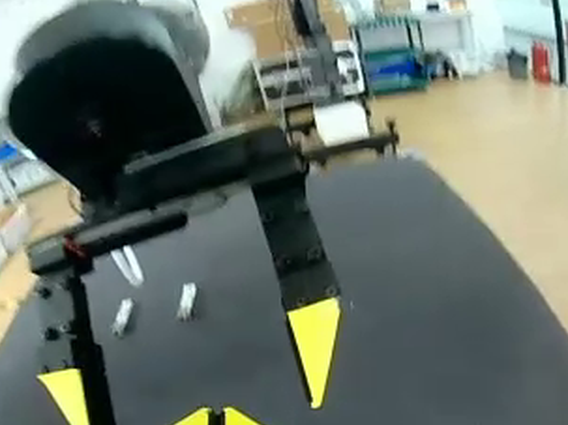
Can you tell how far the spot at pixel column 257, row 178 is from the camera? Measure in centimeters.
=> 15.8 centimeters or so.
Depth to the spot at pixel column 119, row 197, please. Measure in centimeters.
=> Looks like 16.4 centimeters.
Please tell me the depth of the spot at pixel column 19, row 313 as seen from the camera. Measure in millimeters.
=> Depth: 497 millimeters.
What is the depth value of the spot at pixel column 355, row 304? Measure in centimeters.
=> 38.6 centimeters from the camera.
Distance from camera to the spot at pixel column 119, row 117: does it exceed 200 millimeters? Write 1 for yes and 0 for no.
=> 0
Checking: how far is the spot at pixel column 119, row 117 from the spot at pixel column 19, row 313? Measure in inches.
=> Around 21.0 inches.
